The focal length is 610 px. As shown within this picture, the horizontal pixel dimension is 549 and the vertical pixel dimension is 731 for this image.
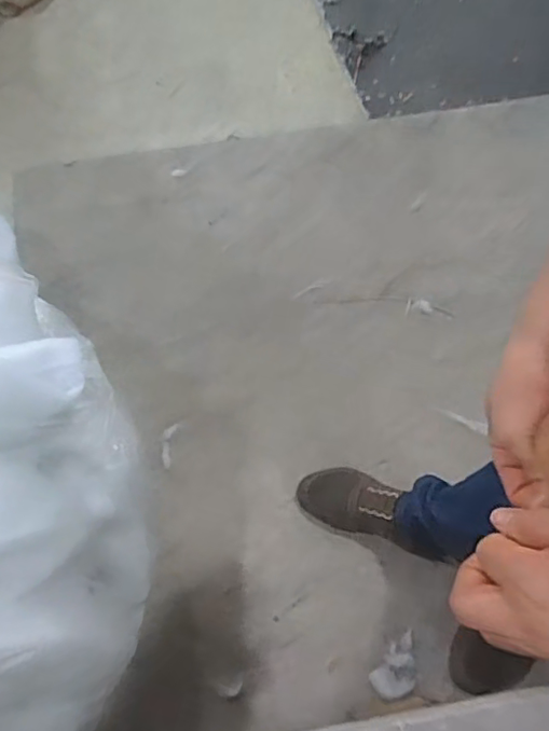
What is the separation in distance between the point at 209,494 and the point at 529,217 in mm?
906

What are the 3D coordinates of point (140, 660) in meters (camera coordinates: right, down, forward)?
(-0.217, 0.477, 0.968)

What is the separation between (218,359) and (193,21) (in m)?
0.939

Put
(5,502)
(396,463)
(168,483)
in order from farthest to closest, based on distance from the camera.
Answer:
(396,463) → (168,483) → (5,502)

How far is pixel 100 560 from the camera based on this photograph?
803 mm

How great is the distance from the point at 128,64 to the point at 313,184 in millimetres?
571

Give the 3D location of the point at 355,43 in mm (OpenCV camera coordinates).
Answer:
(198, -802, 1535)

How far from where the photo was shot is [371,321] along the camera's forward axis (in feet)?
4.169

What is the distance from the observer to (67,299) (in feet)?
3.863

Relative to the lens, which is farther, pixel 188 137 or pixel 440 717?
pixel 188 137

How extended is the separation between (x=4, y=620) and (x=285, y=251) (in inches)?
35.35

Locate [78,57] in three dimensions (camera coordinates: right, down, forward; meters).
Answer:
(-0.480, -0.752, 1.435)

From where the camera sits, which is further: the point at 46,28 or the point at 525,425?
the point at 46,28

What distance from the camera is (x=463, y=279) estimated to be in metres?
1.315

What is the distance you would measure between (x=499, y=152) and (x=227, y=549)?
1068 mm

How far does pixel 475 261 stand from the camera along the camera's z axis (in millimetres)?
1332

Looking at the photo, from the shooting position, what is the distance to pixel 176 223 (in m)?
1.275

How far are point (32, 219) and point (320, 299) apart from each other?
2.093ft

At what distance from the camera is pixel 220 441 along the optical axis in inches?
43.84

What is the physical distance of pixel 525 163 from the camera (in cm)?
142.1

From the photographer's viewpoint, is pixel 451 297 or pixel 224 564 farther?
pixel 451 297

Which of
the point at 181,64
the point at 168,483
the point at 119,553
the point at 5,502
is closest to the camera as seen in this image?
the point at 5,502

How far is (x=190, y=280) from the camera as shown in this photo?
4.041ft
